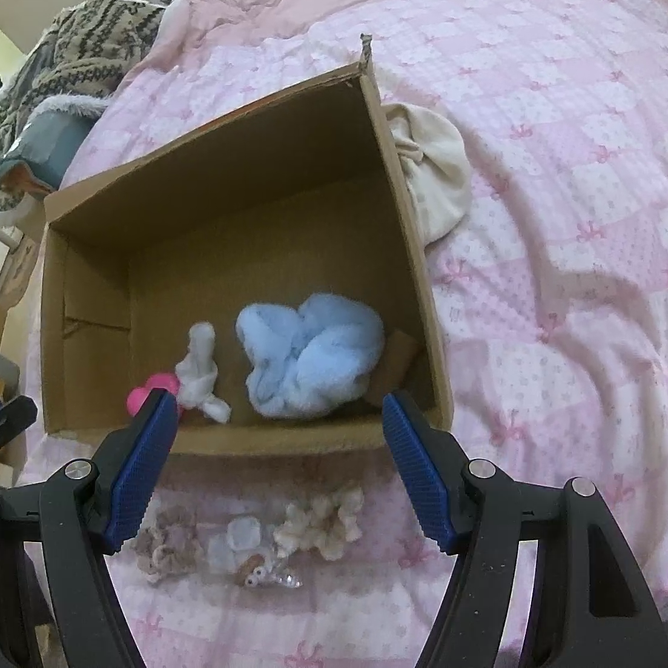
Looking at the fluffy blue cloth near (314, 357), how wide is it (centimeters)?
Approx. 7.8 cm.
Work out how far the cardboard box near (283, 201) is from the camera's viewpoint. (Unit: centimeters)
Approx. 29.6 cm.
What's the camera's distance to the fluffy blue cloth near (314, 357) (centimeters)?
Approx. 20.2 cm.
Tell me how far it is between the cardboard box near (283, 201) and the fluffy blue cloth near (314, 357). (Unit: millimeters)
Approx. 147 mm.
